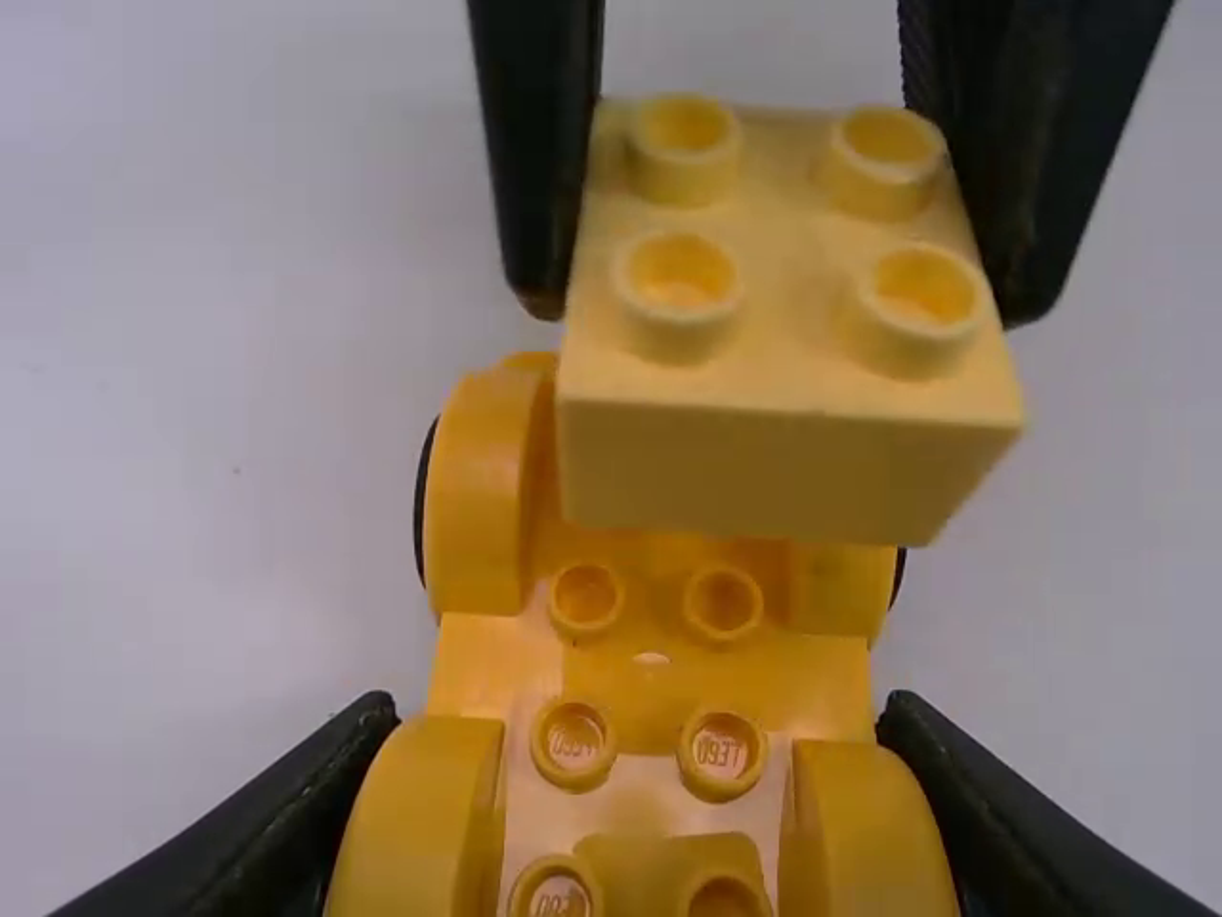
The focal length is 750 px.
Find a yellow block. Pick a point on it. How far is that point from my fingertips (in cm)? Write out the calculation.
Where the fingertips would meet: pixel (631, 736), depth: about 9.5 cm
Yellow block: pixel (787, 367), depth: about 5.3 cm
Forward = object depth - fingertip depth = 5.3 - 9.5 = -4.2 cm
Right of the fingertips: about 1.1 cm
Down from the fingertips: about -4.1 cm
Total distance = sqrt(forward^2 + right^2 + down^2) = sqrt((-4.2)^2 + 1.1^2 + (-4.1)^2) = 6.0 cm
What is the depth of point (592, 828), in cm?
7.9
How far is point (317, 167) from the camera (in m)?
0.168
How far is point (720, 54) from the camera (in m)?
0.183
